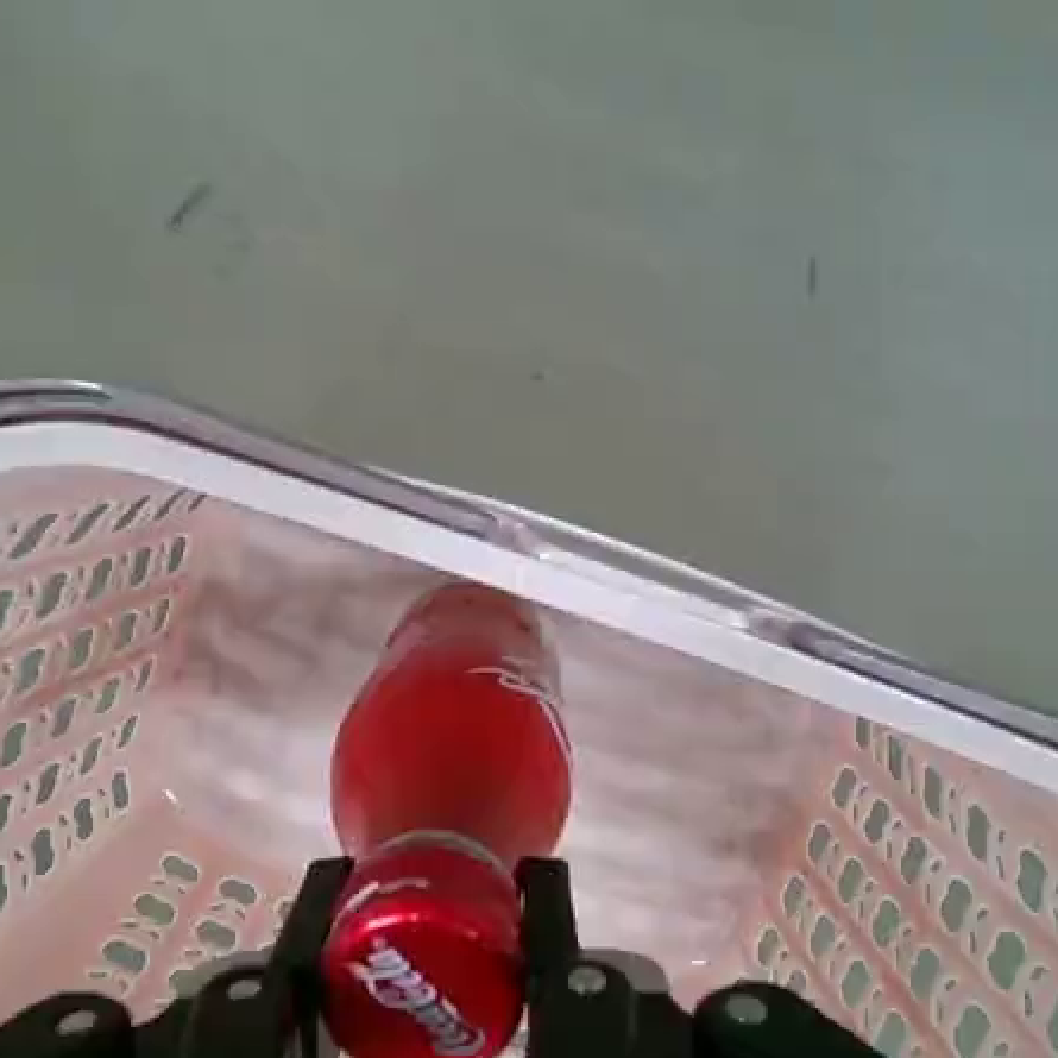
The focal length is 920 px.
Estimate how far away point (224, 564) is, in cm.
31.6
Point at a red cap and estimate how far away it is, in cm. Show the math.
Location: (422, 952)
Endpoints: (324, 956), (519, 956)
Span in pixels = 519 - 324 = 195 px
Physical span ≈ 2.5 cm
Depth = focal length × physical span / span in pixels = 920 × 2.5 / 195 = 11.8 cm
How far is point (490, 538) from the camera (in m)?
0.152
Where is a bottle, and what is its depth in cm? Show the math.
Location: (452, 750)
Endpoints: (335, 827), (558, 838)
Span in pixels = √((558 - 335)² + (838 - 827)²) = 223 px
Physical span ≈ 4.2 cm
Depth = focal length × physical span / span in pixels = 920 × 4.2 / 223 = 17.3 cm
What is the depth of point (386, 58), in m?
0.283
